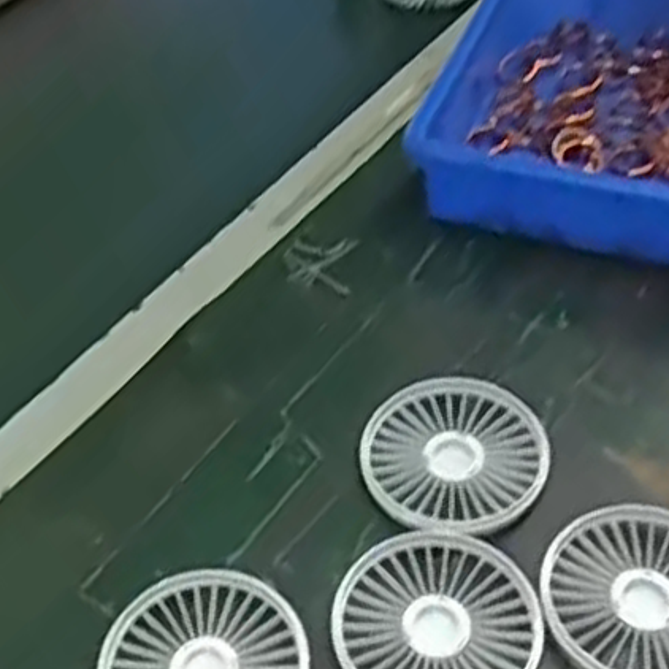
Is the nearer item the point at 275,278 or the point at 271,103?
the point at 275,278

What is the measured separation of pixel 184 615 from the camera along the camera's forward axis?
48.6 centimetres

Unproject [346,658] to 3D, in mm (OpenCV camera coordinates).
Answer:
(5, 136, 459)

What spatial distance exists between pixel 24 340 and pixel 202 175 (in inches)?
8.81

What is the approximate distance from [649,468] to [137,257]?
601mm

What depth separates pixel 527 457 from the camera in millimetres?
527

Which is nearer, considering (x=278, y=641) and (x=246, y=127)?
(x=278, y=641)

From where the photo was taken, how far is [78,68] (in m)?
0.974

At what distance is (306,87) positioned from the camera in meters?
0.926

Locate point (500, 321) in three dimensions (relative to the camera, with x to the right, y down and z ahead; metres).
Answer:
(0.092, -0.007, 0.609)

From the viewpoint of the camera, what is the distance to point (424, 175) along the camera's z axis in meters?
0.637

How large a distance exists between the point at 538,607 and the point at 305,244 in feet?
0.864

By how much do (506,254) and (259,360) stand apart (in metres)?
0.156

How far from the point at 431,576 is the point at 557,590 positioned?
55mm

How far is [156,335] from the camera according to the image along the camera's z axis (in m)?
0.594

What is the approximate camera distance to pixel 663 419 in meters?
0.558

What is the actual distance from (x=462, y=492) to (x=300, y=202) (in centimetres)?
23.1

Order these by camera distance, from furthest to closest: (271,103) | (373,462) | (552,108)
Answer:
(271,103)
(552,108)
(373,462)

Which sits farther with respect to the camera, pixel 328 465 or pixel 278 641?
pixel 328 465

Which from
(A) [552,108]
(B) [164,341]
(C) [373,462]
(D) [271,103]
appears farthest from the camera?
(D) [271,103]

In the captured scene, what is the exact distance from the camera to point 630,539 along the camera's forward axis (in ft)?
1.625

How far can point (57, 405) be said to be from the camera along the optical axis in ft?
1.915

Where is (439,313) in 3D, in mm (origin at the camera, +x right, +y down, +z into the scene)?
(59, -12, 618)
